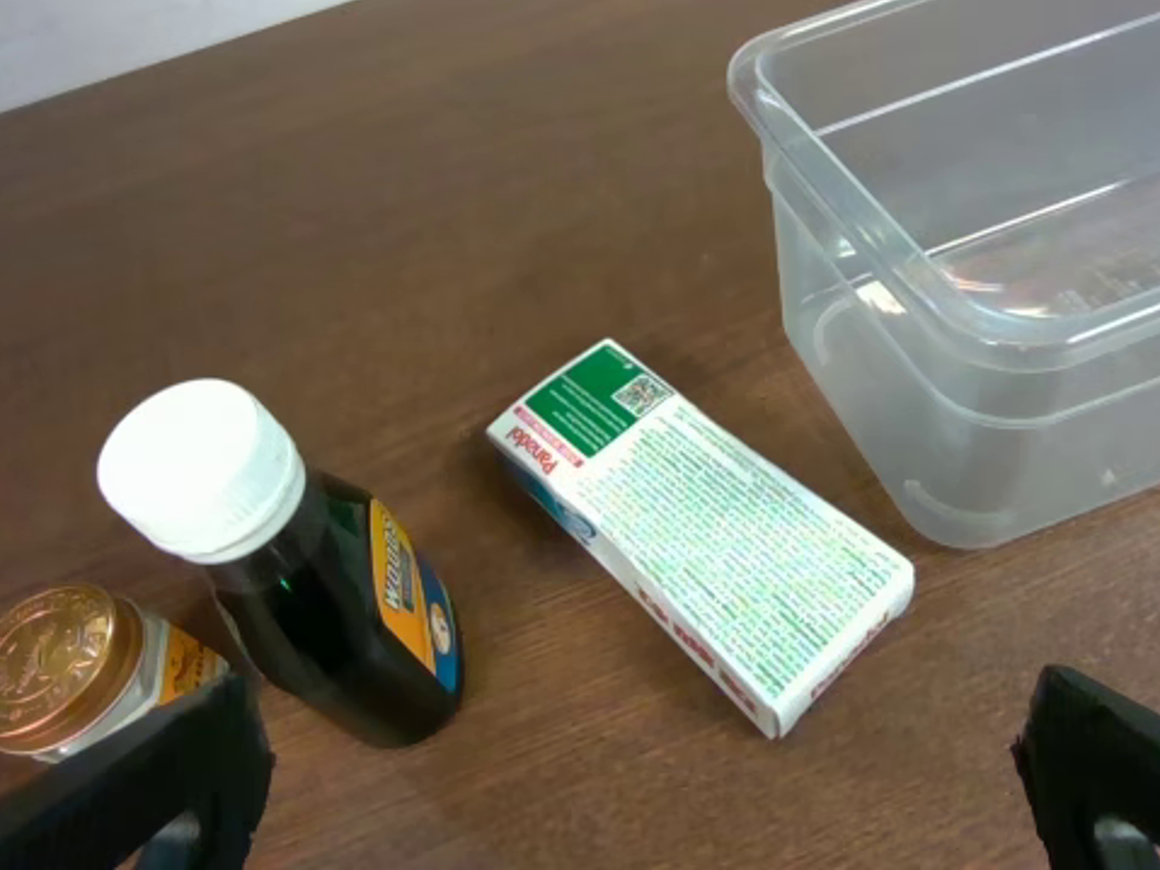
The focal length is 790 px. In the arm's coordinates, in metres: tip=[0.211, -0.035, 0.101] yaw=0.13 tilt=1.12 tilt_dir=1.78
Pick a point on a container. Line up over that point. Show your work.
Container: at (81, 660)
Going straight down, the gripper lands: below the picture
Error right in the picture ≈ -0.144 m
Error up in the picture ≈ 0.038 m
Picture right, in the arm's axes = (cos(yaw), sin(yaw)) = (cos(0.13), sin(0.13)) = (0.992, 0.130)
Picture up, in the arm's axes = (-sin(yaw), cos(yaw)) = (-0.130, 0.992)
Move = error right · picture right + error up · picture up = -0.144 · (0.992, 0.130) + 0.038 · (-0.130, 0.992) = (-0.148, 0.019) m
Target = tip + move = (0.211, -0.035) + (-0.148, 0.019) = (0.063, -0.016) m
Distance to move = √((-0.148)² + 0.019²) = 0.149 m
Lined up to begin with (within 0.02 m)? 0.149 ≥ 0.02, so no
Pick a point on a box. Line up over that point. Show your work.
Box: at (759, 575)
Going straight down, the gripper lands: below the picture
Error right in the picture ≈ 0.014 m
Error up in the picture ≈ 0.063 m
Picture right, in the arm's axes = (cos(yaw), sin(yaw)) = (cos(0.13), sin(0.13)) = (0.992, 0.130)
Picture up, in the arm's axes = (-sin(yaw), cos(yaw)) = (-0.130, 0.992)
Move = error right · picture right + error up · picture up = 0.014 · (0.992, 0.130) + 0.063 · (-0.130, 0.992) = (0.006, 0.064) m
Target = tip + move = (0.211, -0.035) + (0.006, 0.064) = (0.217, 0.029) m
Distance to move = √(0.006² + 0.064²) = 0.064 m
Lined up to begin with (within 0.02 m)? 0.064 ≥ 0.02, so no
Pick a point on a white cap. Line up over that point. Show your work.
White cap: at (199, 456)
Going straight down, the gripper lands: below the picture
Error right in the picture ≈ -0.080 m
Error up in the picture ≈ 0.049 m
Picture right, in the arm's axes = (cos(yaw), sin(yaw)) = (cos(0.13), sin(0.13)) = (0.992, 0.130)
Picture up, in the arm's axes = (-sin(yaw), cos(yaw)) = (-0.130, 0.992)
Move = error right · picture right + error up · picture up = -0.080 · (0.992, 0.130) + 0.049 · (-0.130, 0.992) = (-0.086, 0.038) m
Target = tip + move = (0.211, -0.035) + (-0.086, 0.038) = (0.125, 0.003) m
Distance to move = √((-0.086)² + 0.038²) = 0.094 m
Lined up to begin with (within 0.02 m)? 0.094 ≥ 0.02, so no
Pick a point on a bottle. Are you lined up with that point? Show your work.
Bottle: at (335, 602)
Going straight down, the gripper lands: below the picture
Error right in the picture ≈ -0.073 m
Error up in the picture ≈ 0.041 m
Picture right, in the arm's axes = (cos(yaw), sin(yaw)) = (cos(0.13), sin(0.13)) = (0.992, 0.130)
Picture up, in the arm's axes = (-sin(yaw), cos(yaw)) = (-0.130, 0.992)
Move = error right · picture right + error up · picture up = -0.073 · (0.992, 0.130) + 0.041 · (-0.130, 0.992) = (-0.078, 0.031) m
Target = tip + move = (0.211, -0.035) + (-0.078, 0.031) = (0.133, -0.004) m
Distance to move = √((-0.078)² + 0.031²) = 0.084 m
Lined up (within 0.02 m)? 0.084 ≥ 0.02, so no
